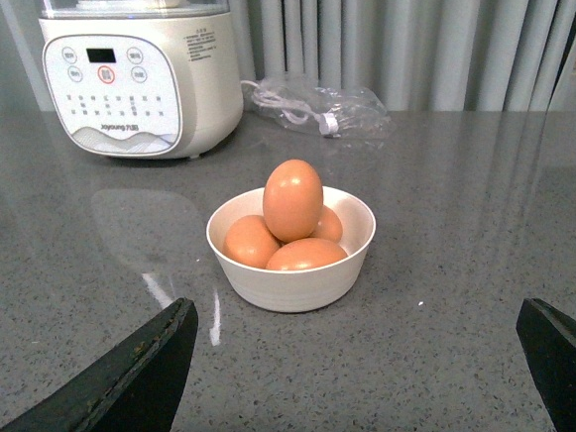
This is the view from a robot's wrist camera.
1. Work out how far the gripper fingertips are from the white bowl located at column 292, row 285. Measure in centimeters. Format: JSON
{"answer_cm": 13.9}
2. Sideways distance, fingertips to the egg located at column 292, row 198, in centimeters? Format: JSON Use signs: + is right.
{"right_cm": -2.5}
